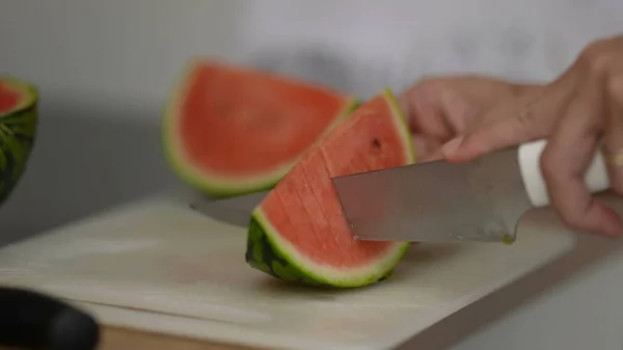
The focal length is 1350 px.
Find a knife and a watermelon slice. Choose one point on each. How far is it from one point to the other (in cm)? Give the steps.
Knife: pixel (434, 199), depth ~ 77.0 cm
Watermelon slice: pixel (317, 212), depth ~ 78.0 cm
Offset in the image plane ~ 6.7 cm
Depth offset = 78.0 - 77.0 = 1.0 cm
Straight-line distance = sqrt(offset in the image plane**2 + depth offset**2) = sqrt(6.7**2 + 1.0**2) = 6.8 cm
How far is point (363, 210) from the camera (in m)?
0.78
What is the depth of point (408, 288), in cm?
77.7
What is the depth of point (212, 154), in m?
1.01
